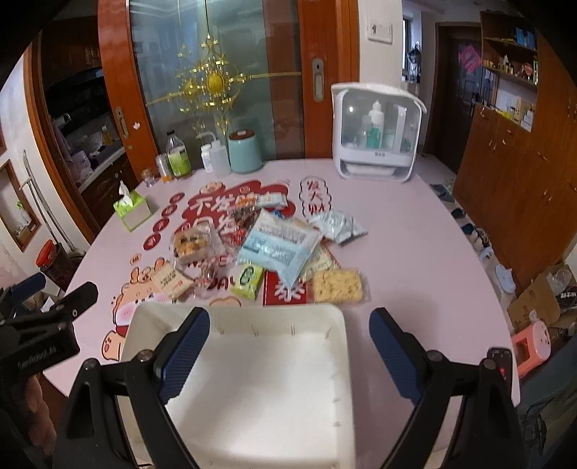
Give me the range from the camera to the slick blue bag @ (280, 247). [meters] 0.400 metres
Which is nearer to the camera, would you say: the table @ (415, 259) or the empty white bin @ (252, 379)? the empty white bin
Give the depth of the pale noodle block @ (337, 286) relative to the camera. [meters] 0.363 metres
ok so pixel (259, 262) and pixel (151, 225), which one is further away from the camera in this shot pixel (151, 225)
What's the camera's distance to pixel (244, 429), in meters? 0.230 metres
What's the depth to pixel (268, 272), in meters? 0.423 metres
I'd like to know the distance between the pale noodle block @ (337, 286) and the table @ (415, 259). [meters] 0.202 metres
